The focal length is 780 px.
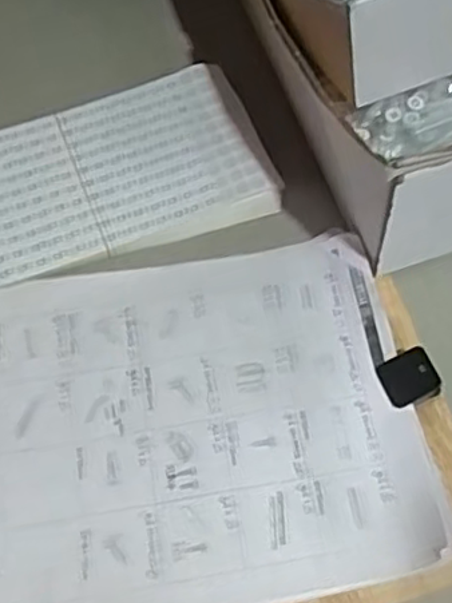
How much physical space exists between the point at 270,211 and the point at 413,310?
11.4cm

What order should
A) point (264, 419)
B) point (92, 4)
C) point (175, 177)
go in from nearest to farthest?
point (264, 419) < point (175, 177) < point (92, 4)

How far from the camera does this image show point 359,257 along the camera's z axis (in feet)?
1.561

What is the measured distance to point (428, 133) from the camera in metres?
0.473

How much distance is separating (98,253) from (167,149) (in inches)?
3.51

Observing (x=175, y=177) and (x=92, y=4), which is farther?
(x=92, y=4)

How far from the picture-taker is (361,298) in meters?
0.470

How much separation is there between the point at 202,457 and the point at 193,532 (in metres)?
0.041

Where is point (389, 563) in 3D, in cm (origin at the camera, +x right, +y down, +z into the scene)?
(8.5, 13.6, 39.7)

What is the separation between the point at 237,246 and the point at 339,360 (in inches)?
4.02

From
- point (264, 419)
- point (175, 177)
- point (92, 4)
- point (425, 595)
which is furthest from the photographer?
point (92, 4)

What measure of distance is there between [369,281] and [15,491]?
237 mm

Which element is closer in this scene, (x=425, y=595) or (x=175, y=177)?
(x=425, y=595)

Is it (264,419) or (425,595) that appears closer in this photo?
(425,595)

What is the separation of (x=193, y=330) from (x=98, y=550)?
0.447 ft

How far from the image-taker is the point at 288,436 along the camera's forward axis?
1.441 feet

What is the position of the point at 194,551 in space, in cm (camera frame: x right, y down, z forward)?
(-1.6, 13.3, 41.3)

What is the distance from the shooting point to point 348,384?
450mm

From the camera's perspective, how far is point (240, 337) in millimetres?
471

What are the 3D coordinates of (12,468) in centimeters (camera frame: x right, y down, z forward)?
(-11.7, 9.3, 44.1)

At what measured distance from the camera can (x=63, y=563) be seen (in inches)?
16.24

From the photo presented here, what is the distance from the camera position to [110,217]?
0.518 m

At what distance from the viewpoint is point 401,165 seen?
0.397m
